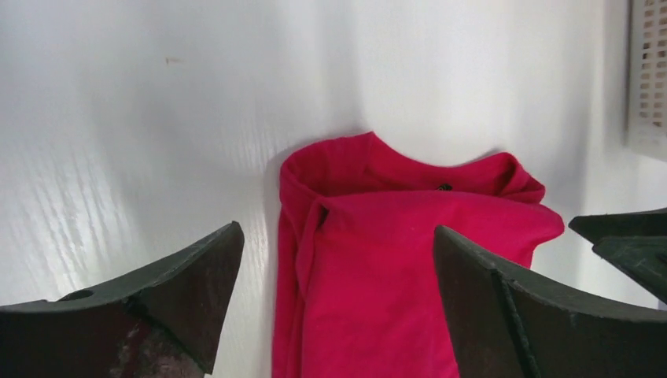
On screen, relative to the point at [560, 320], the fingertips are higher.
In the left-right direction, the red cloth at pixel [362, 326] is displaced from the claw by 1.6 cm to the right.
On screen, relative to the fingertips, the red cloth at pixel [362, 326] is lower.
